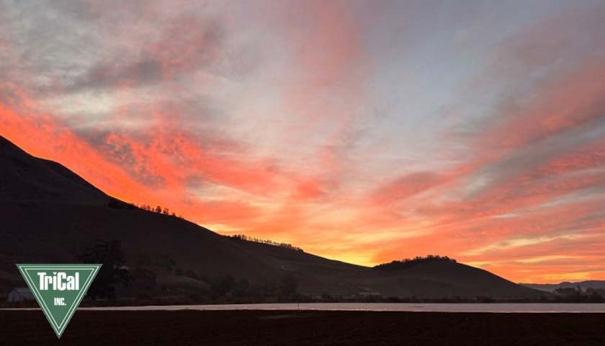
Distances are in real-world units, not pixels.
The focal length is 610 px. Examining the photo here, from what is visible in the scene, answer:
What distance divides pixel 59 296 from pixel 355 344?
21971 millimetres

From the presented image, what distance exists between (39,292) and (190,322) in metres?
46.2

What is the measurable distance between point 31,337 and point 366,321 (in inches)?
1652

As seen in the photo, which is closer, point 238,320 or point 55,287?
point 55,287

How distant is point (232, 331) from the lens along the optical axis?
57375 millimetres

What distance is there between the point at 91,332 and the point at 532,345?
3756 centimetres

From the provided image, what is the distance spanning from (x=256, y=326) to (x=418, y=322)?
2180 cm

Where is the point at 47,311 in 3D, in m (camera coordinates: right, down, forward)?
(-11.83, 6.42, 28.42)

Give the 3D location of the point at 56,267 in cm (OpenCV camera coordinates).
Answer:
(-1148, 442, 2862)

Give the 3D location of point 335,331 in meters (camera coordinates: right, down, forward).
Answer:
(3.06, 14.77, 57.31)

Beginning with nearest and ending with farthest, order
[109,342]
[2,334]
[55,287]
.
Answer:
[55,287] → [109,342] → [2,334]

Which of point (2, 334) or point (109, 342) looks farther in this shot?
point (2, 334)

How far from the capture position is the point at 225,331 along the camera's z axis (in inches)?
2272

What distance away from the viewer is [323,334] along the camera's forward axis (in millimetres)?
52500

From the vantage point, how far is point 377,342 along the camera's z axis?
45.2 meters

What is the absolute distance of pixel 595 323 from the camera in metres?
73.6

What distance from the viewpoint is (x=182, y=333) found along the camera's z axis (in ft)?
179

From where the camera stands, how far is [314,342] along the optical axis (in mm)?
44969

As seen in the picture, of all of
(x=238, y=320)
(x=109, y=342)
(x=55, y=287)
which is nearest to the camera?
(x=55, y=287)

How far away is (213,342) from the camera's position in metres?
45.6

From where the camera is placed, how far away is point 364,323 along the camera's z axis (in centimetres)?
7250

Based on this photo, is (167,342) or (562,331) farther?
(562,331)

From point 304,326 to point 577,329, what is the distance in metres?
27.6
